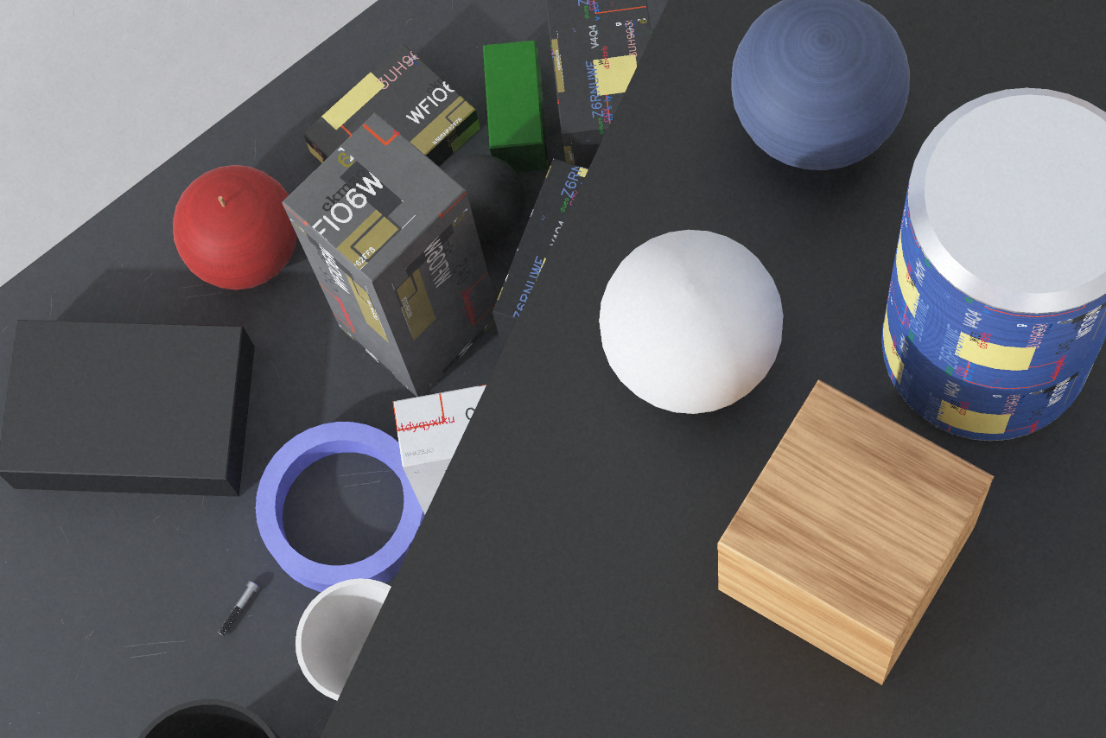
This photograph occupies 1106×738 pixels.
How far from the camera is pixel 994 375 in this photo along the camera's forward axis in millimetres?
658

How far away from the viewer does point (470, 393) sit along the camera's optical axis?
1.210m

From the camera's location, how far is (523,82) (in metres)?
1.401

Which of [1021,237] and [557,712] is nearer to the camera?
[1021,237]

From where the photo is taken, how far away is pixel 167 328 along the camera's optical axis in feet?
4.485

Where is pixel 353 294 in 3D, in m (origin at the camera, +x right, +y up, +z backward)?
(-0.110, 0.041, -1.268)

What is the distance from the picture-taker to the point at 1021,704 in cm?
69.2

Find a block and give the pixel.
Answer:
(515, 104)

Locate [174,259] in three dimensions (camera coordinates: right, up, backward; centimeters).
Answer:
(-23.5, 6.8, -142.3)

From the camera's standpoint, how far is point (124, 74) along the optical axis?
1.755 m

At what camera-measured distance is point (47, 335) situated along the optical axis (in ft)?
4.498

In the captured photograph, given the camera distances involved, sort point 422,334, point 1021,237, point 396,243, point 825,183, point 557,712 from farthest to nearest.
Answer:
point 422,334 → point 396,243 → point 825,183 → point 557,712 → point 1021,237

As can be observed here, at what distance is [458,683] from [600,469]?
0.081 m

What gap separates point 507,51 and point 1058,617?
0.780m

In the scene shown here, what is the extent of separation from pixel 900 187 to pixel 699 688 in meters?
0.178

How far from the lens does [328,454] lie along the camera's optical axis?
137.1cm

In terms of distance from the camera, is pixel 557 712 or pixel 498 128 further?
pixel 498 128

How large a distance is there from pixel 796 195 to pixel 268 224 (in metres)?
0.658
